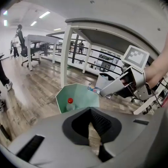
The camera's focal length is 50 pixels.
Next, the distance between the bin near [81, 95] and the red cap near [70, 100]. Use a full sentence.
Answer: Between the bin near [81, 95] and the red cap near [70, 100], the distance is 11.2 centimeters.
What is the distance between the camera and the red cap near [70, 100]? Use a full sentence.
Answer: The red cap near [70, 100] lies at roughly 28.0 centimeters from the camera.
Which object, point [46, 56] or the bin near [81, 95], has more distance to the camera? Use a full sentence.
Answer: Of point [46, 56] and the bin near [81, 95], the one farther from the camera is point [46, 56].
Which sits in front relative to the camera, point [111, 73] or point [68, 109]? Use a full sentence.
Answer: Comparing how far point [111, 73] and point [68, 109] are from the camera, the nearer is point [68, 109].
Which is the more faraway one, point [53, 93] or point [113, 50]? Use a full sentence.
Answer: Comparing how far point [53, 93] and point [113, 50] are from the camera, the farther is point [113, 50].
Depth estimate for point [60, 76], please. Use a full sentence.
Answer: The distance between the camera and point [60, 76] comes out to 87.7 centimeters.
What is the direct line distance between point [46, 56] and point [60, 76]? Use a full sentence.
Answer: Going straight from point [46, 56] to point [60, 76] covers 152.5 centimeters.
